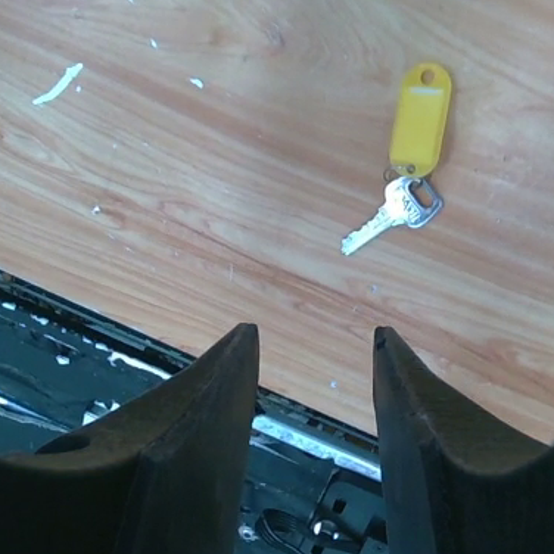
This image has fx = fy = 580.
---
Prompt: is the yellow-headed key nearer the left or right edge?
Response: right

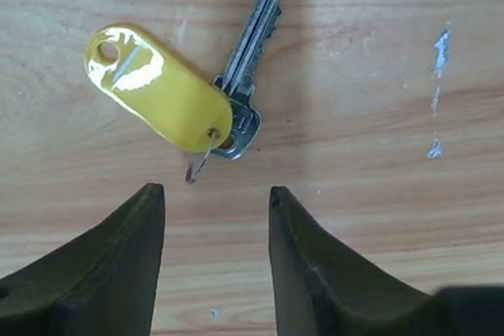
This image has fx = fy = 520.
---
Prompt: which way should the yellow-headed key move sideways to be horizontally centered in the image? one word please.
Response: right

